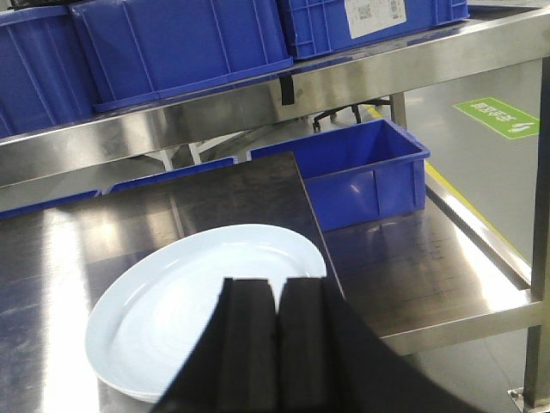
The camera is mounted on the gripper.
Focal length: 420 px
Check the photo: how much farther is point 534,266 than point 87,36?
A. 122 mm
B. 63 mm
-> A
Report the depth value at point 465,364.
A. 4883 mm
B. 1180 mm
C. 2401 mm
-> B
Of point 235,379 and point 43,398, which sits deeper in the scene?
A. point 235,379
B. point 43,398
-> B
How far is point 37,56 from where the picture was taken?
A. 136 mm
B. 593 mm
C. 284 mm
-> B
